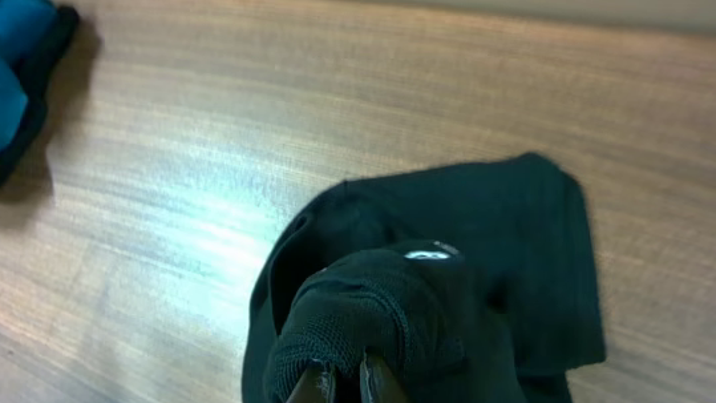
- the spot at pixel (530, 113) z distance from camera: 32 centimetres.
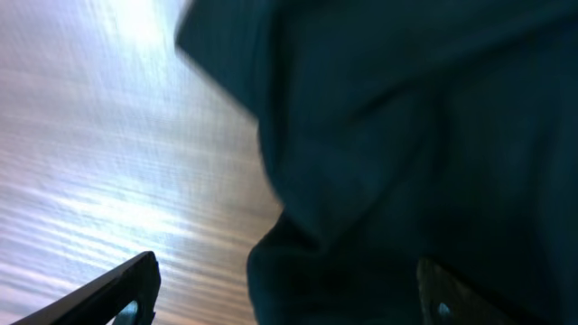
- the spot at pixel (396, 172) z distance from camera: 18 centimetres.
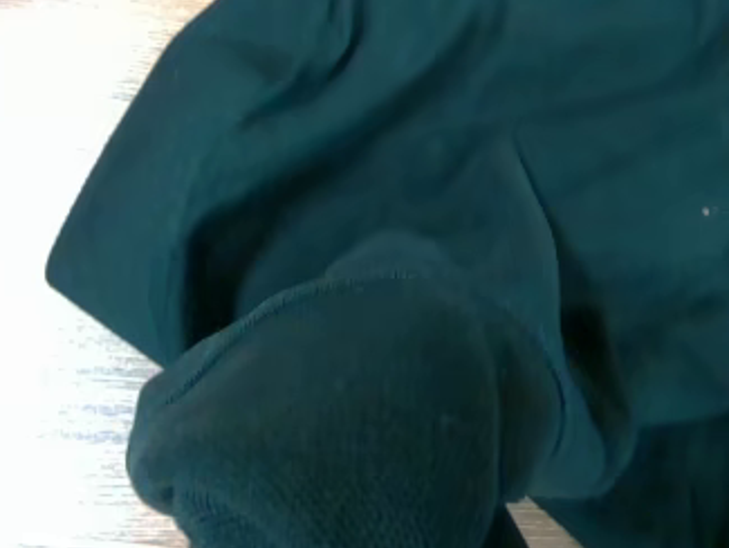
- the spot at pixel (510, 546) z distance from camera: 7 centimetres.
